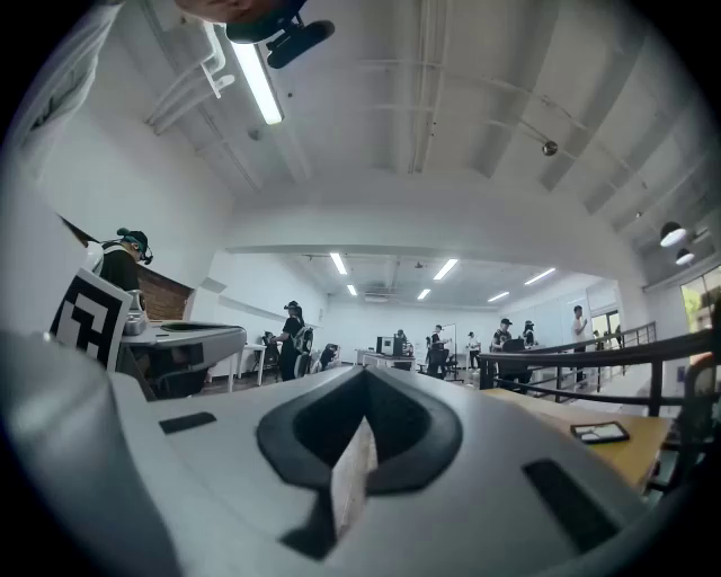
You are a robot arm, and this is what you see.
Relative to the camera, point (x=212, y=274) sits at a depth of 6 ft.
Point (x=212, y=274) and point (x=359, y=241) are 7 ft apart.
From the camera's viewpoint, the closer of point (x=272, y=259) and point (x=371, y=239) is point (x=371, y=239).
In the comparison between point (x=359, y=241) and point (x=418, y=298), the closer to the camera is point (x=359, y=241).
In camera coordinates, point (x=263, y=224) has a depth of 7 ft.
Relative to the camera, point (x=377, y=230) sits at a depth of 6 ft.
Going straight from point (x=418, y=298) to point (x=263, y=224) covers 16 ft.
